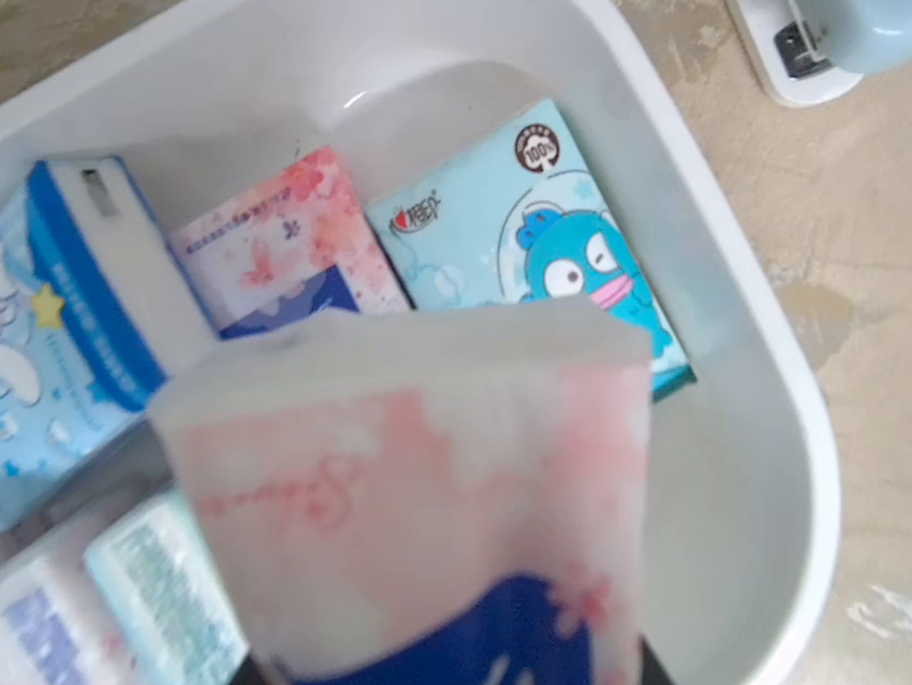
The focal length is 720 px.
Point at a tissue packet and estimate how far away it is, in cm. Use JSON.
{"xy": [406, 462], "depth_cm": 6.5}
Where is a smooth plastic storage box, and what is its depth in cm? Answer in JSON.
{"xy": [406, 24], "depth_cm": 16.8}
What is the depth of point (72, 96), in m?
0.136
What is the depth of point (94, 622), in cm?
14.4
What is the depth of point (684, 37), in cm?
19.7
